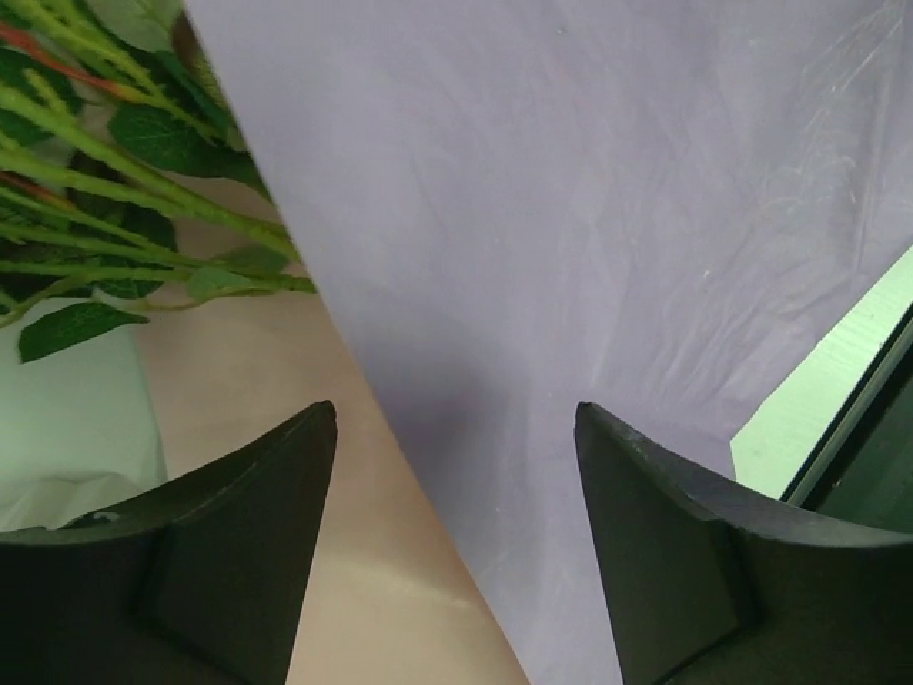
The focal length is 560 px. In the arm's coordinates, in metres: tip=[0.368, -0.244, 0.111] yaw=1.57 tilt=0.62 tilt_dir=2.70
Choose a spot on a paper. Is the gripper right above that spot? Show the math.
Paper: at (622, 206)
Where the gripper would land: (391, 323)
Gap right in the picture ≈ 0.104 m
Gap up in the picture ≈ 0.045 m
Picture right, in the arm's axes = (cos(yaw), sin(yaw)) = (cos(1.57), sin(1.57)) = (0.001, 1.000)
Picture up, in the arm's axes = (-sin(yaw), cos(yaw)) = (-1.000, 0.001)
Move = gap right * picture right + gap up * picture up = 0.104 * (0.001, 1.000) + 0.045 * (-1.000, 0.001) = (-0.045, 0.104) m
Goal = tip + move = (0.368, -0.244) + (-0.045, 0.104) = (0.323, -0.140) m
Length of the move = sqrt((-0.045)^2 + 0.104^2) = 0.113 m
Lined up (within 0.02 m)? 0.113 >= 0.02, so no
